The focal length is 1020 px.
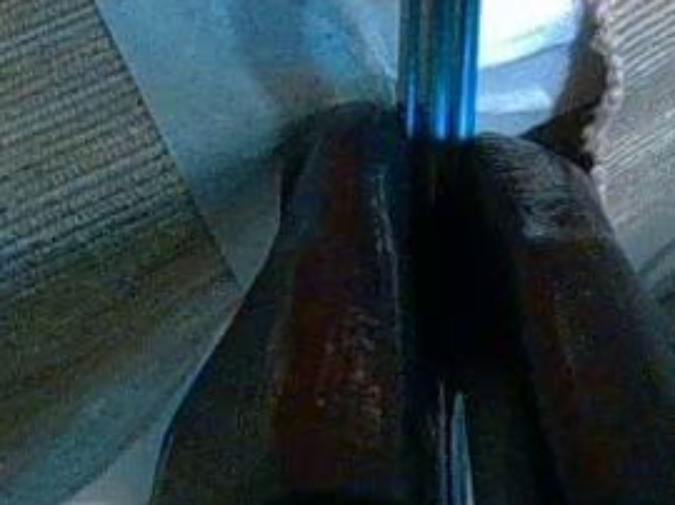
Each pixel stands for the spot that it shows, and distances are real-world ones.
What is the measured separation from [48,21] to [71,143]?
0.047 ft

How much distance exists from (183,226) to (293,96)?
18mm

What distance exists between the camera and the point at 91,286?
10.8 centimetres

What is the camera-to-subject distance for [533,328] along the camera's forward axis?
0.07 m

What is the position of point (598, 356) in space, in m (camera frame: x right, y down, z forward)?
(0.016, 0.006, 0.066)

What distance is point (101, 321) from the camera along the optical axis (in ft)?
0.37

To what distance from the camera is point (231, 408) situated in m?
0.07

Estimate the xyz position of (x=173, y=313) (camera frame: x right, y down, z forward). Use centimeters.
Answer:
(-1.9, 0.7, 12.1)

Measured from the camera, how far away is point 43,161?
0.10m

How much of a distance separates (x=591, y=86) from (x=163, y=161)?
50 mm

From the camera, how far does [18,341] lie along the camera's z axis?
10.9 cm

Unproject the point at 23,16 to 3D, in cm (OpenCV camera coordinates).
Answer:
(-3.4, -2.5, 10.8)

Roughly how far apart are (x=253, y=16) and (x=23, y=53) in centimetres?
2.5

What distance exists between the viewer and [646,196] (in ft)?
0.49

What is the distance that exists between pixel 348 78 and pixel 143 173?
0.02 metres

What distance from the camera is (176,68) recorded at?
106 millimetres

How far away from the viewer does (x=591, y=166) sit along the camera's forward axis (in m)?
0.13
